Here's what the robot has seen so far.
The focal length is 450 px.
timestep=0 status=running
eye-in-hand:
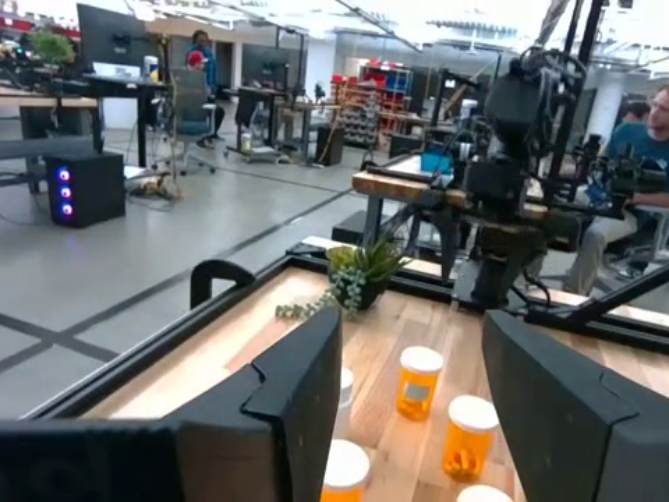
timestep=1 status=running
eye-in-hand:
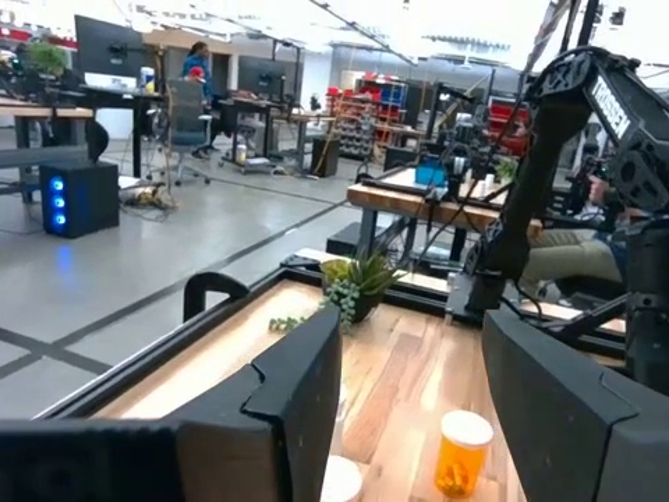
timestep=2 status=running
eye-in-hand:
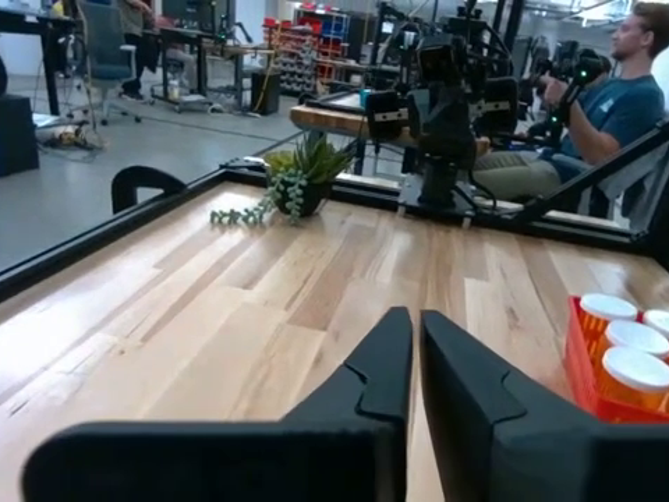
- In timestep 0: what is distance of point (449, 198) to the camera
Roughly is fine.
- roughly 21 in
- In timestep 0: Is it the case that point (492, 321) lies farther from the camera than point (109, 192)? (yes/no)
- no
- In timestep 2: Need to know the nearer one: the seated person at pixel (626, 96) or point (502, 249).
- point (502, 249)
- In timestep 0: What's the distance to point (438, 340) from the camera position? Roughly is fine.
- roughly 26 in
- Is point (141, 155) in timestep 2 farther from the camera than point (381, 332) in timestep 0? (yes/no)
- yes
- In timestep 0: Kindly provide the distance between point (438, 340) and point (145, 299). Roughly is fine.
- roughly 92 in
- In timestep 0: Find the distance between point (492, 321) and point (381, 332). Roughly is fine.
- roughly 23 in
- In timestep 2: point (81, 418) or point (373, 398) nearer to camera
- point (373, 398)
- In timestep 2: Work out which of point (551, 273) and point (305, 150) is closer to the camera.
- point (551, 273)
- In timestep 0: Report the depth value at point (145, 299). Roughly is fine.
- roughly 104 in
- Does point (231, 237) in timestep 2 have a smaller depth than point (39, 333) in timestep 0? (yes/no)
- yes
